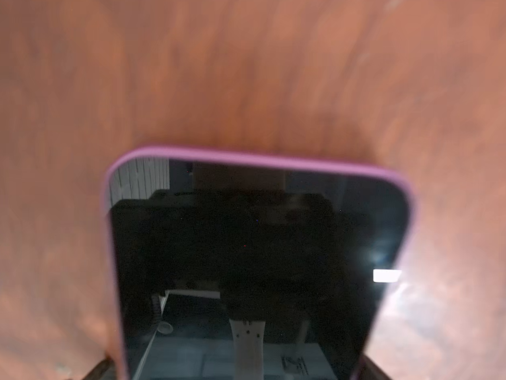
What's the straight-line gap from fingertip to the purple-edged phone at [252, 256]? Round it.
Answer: 4 cm
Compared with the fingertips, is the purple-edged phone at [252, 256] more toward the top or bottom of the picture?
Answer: top
